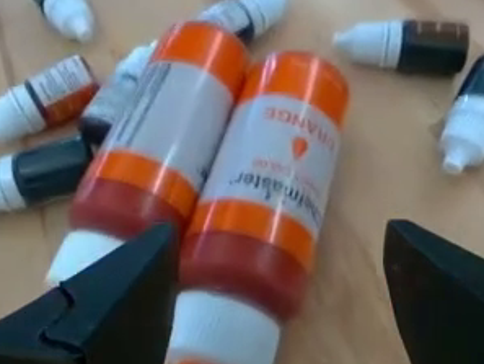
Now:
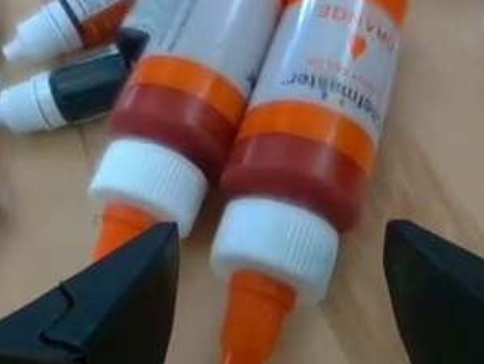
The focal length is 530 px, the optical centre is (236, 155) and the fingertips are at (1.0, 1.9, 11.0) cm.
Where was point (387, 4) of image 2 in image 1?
[327, 108]
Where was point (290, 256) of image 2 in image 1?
[234, 349]
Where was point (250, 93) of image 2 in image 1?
[201, 188]
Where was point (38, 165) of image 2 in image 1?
out of view
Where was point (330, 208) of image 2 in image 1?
[271, 302]
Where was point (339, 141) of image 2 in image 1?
[281, 239]
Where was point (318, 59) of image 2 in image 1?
[263, 160]
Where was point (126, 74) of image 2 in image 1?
[86, 161]
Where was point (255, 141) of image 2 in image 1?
[203, 237]
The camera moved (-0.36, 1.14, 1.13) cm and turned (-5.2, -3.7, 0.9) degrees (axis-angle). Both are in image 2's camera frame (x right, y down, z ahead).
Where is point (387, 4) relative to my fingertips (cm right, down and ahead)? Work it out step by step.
Match in image 1: (327, 108)
Lens distortion: small
Corrected for the turn = (327, 108) rotated by (5.2, 3.7, -0.9) degrees = (363, 56)
Parallax in y = 56 - 4 = 52 px
Pixels from centre = 56 - 155 = -99 px
Depth = (focal length * move down - pixels from centre * move ahead) / parallax = (530 * 1.14 - (-99) * 1.13) / 52 = (604.2 - (-111.87)) / 52 = 716.07 / 52 = 13.8 cm
Right of the camera = (x - centre x) * depth / focal length = (387 - 236) * 13.8 / 530 = 3.9 cm
Down from the camera = (y - centre y) * depth / focal length = (4 - 155) * 13.8 / 530 = -3.9 cm
Offset = (right, down, depth) - fingertips = (3.9, -3.9, 13.8) - (1.0, 1.9, 11.0) = (2.9, -5.8, 2.8) cm
Between the fingers? no
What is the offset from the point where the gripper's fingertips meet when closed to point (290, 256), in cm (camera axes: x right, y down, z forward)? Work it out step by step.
Match in image 1: (234, 349)
Lens distortion: small
Corrected for the turn = (234, 349) rotated by (5.2, 3.7, -0.9) degrees = (270, 296)
Parallax in y = 296 - 256 = 40 px
Pixels from centre = 296 - 155 = 141 px
Depth = (focal length * move down - pixels from centre * move ahead) / parallax = (530 * 1.14 - 141 * 1.13) / 40 = (604.2 - 159.33) / 40 = 444.87 / 40 = 11.1 cm
Right of the camera = (x - centre x) * depth / focal length = (290 - 236) * 11.1 / 530 = 1.1 cm
Down from the camera = (y - centre y) * depth / focal length = (256 - 155) * 11.1 / 530 = 2.1 cm
Offset = (right, down, depth) - fingertips = (1.1, 2.1, 11.1) - (1.0, 1.9, 11.0) = (0.1, 0.2, 0.1) cm
Between the fingers? yes
